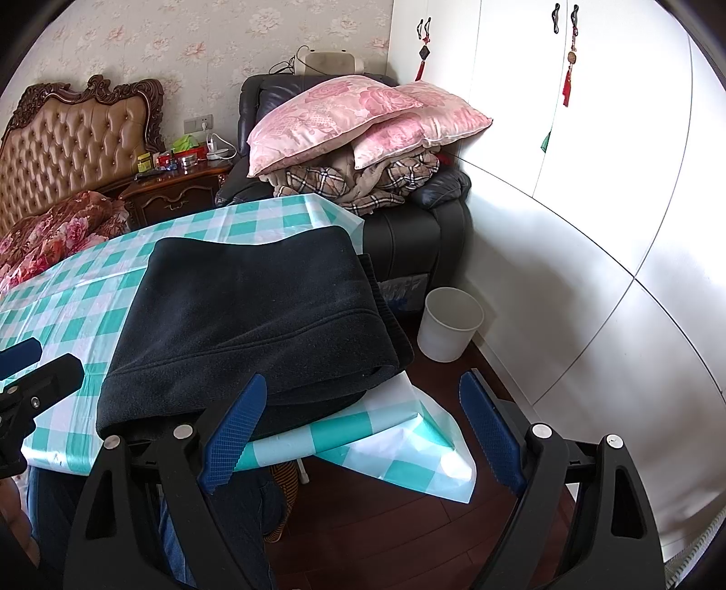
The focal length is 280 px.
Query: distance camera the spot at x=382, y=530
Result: 59.3 cm
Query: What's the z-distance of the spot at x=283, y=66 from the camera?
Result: 103.0 cm
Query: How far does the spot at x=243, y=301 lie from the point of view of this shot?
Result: 26.3 cm
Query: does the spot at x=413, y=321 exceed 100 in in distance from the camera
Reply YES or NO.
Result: NO
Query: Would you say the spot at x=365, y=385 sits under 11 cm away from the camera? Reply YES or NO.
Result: NO
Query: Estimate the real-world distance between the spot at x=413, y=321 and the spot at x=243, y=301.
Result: 99.4 cm
